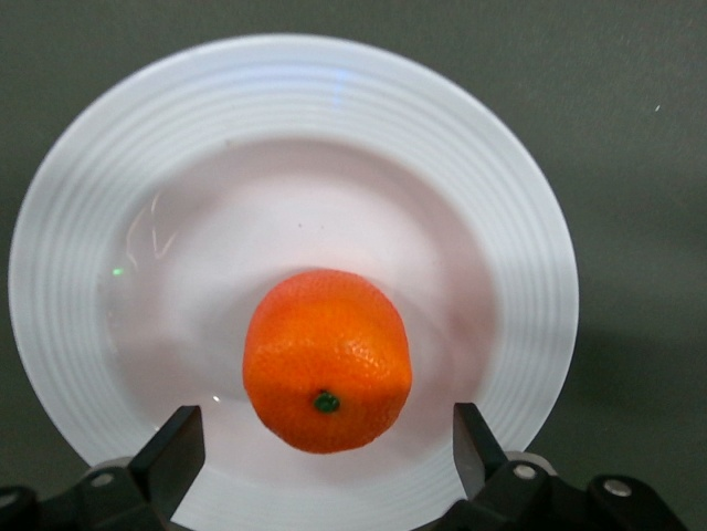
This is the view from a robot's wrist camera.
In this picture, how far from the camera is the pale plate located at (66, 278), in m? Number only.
0.16

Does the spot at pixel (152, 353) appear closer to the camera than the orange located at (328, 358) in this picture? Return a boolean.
false

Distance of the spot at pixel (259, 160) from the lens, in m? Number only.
0.16

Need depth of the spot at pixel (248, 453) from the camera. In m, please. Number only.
0.20

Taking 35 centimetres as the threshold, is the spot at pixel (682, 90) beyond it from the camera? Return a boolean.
false

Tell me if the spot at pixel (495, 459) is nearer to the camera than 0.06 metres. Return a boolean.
false

